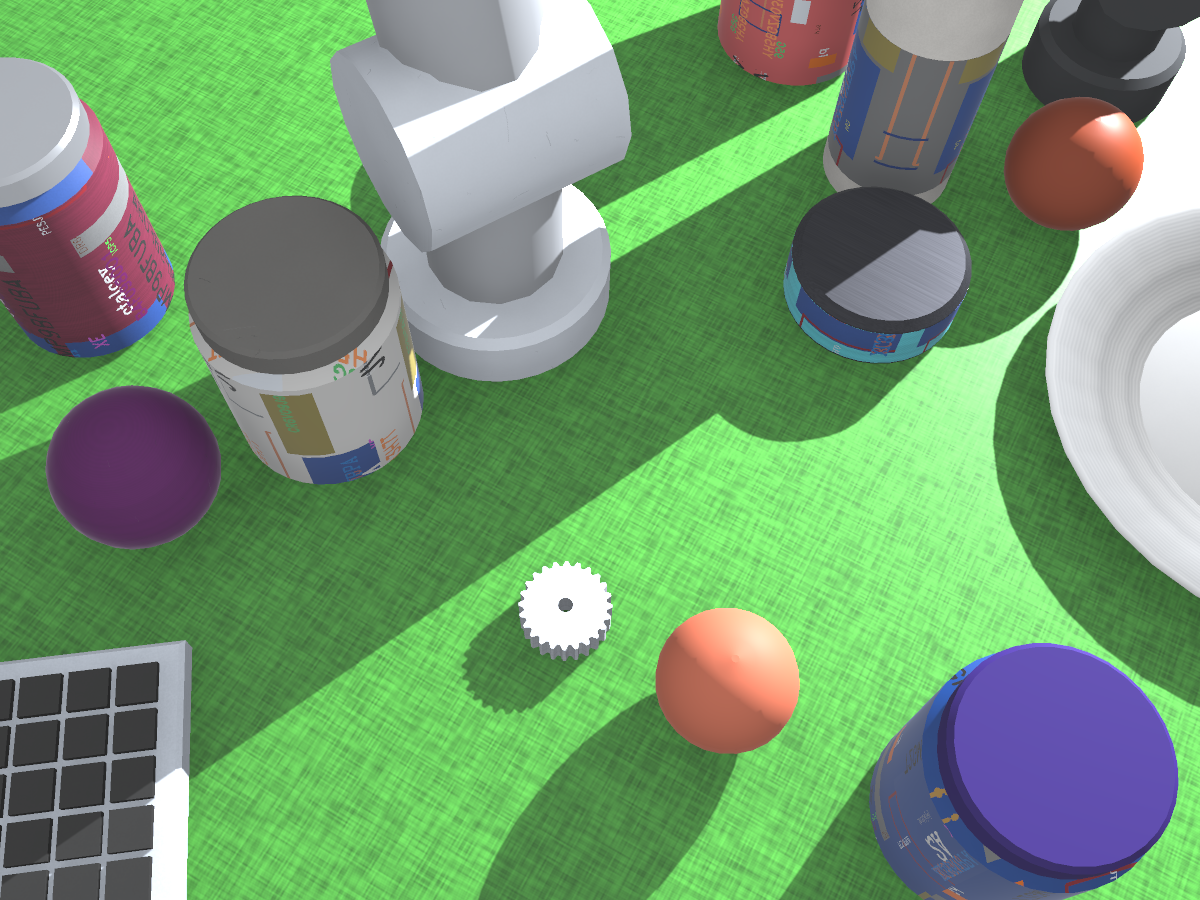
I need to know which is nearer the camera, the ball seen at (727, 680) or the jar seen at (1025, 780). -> the jar
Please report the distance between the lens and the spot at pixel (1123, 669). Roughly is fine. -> roughly 20 inches
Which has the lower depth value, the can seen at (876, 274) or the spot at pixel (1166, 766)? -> the spot at pixel (1166, 766)
